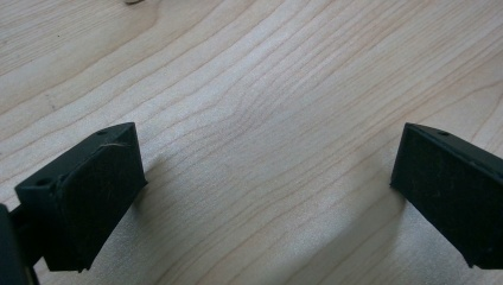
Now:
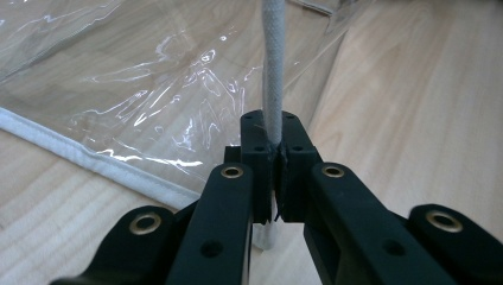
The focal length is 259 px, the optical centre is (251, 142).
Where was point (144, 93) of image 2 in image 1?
out of view
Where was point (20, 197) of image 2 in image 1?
[77, 80]
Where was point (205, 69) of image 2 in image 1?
out of view
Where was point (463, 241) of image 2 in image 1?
on the gripper
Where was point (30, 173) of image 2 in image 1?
[90, 56]
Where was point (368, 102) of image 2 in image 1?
out of view
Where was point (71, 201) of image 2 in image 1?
[126, 96]
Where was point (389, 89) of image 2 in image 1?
out of view
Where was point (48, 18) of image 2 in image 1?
out of view
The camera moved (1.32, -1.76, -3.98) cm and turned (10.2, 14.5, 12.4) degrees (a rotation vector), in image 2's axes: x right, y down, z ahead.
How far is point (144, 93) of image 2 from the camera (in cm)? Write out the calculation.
Same point in image 1: out of view, so can't triangulate
Depth ~ 17.8 cm
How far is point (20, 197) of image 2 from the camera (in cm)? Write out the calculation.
Same point in image 1: (77, 80)
Lens distortion: small
Without the rotation = (77, 80) rotated by (-10.2, -14.5, -12.4) degrees = (-43, 173)
Parallax in x = -43 - 20 = -63 px
Pixels from centre = -43 - 251 = -294 px
Depth = (focal length * move right - pixels from centre * move ahead) / parallax = (259 * 1.32 - (-294) * (-3.98)) / (-63) = (341.88 - 1170.12) / (-63) = -828.24 / (-63) = 13.1 cm
